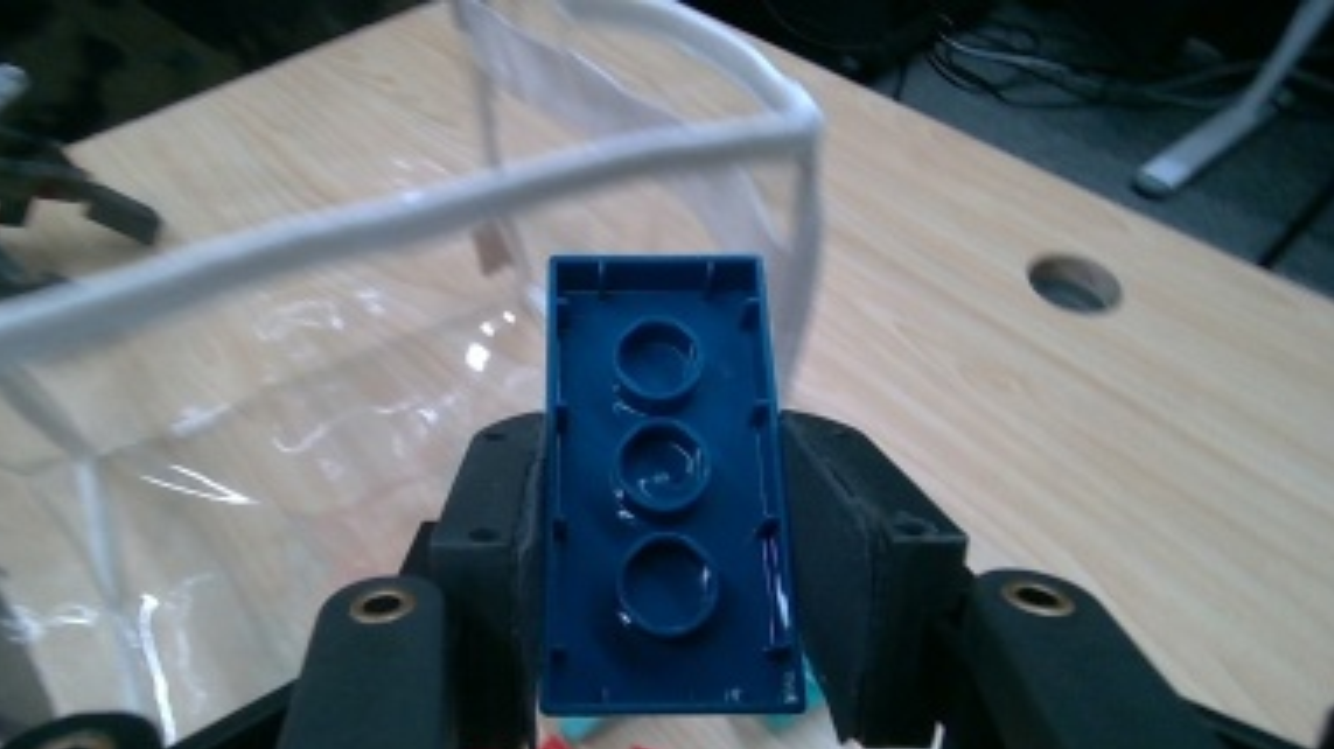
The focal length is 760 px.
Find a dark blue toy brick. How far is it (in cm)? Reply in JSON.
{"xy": [667, 638], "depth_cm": 8.2}
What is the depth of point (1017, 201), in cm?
46.8
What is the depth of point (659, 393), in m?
0.093
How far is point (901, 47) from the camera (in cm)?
169.8
